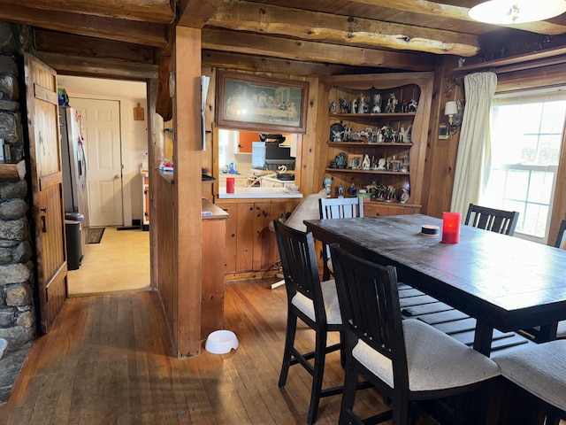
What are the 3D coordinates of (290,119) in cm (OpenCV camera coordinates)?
(7, -92, 390)

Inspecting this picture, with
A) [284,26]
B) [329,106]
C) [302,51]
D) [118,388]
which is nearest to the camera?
[118,388]

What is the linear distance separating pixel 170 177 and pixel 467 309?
6.56 ft

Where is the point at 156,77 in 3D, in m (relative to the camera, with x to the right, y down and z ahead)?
(-1.07, -1.14, 3.31)

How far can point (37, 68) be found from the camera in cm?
260

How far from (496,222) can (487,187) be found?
0.89m

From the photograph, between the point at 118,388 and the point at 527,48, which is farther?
the point at 527,48

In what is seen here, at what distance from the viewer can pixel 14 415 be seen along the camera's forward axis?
1904 millimetres

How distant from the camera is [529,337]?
2.21 m

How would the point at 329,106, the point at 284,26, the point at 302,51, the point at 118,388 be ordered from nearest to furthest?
1. the point at 118,388
2. the point at 284,26
3. the point at 302,51
4. the point at 329,106

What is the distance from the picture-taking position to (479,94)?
10.8 ft

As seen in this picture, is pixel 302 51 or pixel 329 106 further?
pixel 329 106

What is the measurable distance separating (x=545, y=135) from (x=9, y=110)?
377 cm

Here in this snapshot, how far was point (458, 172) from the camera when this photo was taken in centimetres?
347

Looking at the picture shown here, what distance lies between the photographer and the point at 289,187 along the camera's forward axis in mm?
4223

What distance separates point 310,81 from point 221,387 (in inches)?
115

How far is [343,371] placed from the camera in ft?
7.82

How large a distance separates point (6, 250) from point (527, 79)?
384 cm

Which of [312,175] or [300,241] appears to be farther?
[312,175]

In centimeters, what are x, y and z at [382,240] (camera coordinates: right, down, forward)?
(55, 15, 216)

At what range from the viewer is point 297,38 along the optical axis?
3312 mm

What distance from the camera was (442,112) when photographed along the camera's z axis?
3652mm

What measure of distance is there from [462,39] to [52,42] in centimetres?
327
